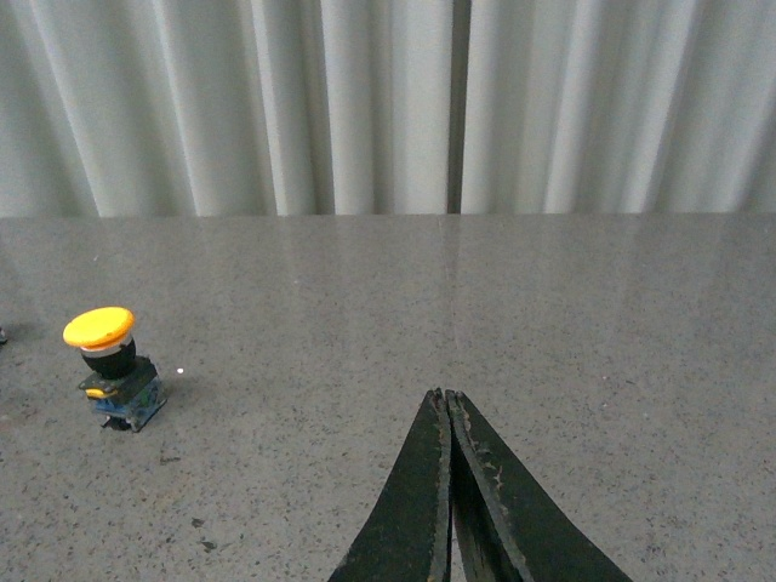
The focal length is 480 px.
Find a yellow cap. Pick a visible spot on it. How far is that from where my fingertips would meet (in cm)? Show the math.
Where the fingertips would meet: at (426, 405), depth ≈ 10.0 cm
Yellow cap: at (101, 327), depth ≈ 28.8 cm
Forward = object depth - fingertip depth = 28.8 - 10.0 = 18.8 cm
Right of the fingertips ≈ -18.0 cm
Down from the fingertips ≈ -0.4 cm
Distance = sqrt(forward^2 + right^2 + down^2) = sqrt(18.8^2 + (-18.0)^2 + (-0.4)^2) = 26.0 cm
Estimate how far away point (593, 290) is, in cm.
47.6
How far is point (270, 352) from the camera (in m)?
0.395
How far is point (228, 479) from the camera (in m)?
0.284
